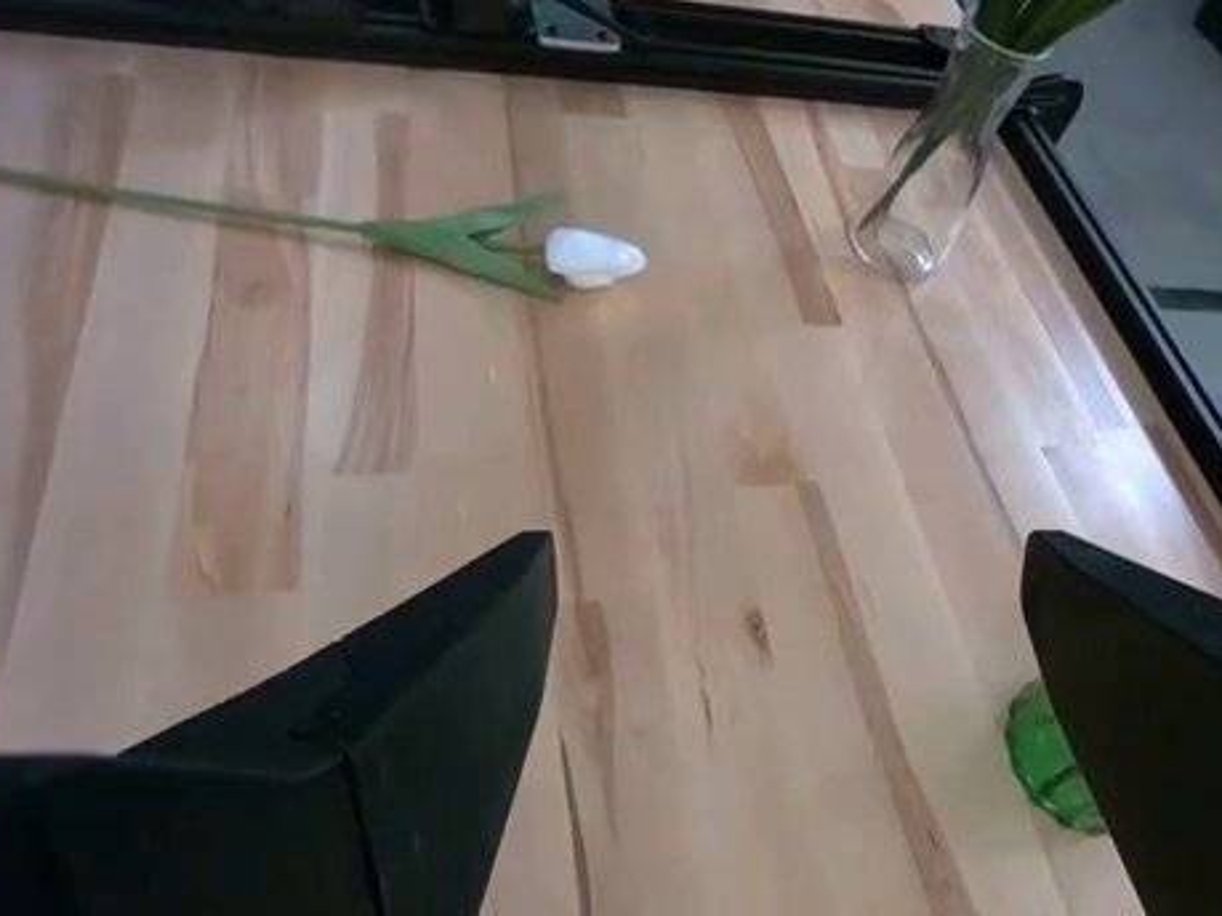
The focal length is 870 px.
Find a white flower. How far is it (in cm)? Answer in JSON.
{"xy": [589, 259], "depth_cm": 42.4}
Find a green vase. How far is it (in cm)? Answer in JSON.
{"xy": [1044, 768], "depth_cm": 33.4}
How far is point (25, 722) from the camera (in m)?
0.271
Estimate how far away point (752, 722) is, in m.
0.331
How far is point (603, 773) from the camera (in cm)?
30.7
